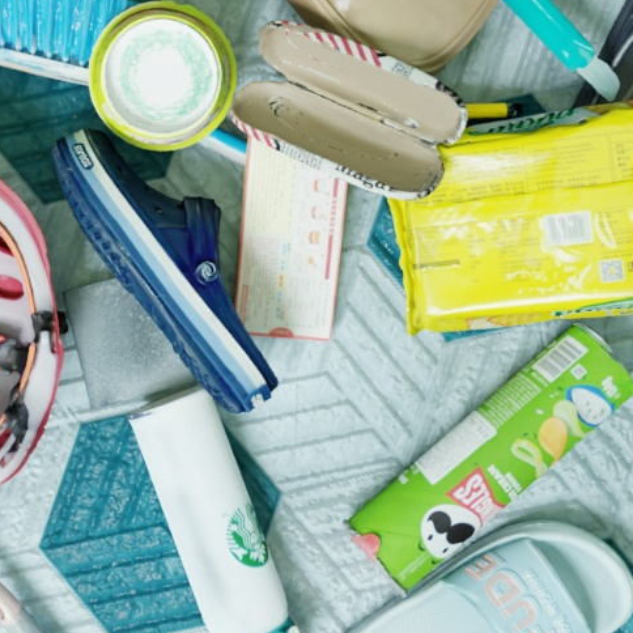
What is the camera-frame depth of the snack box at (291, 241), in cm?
91.0
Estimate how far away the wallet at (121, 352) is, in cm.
93.5
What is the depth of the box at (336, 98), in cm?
85.0
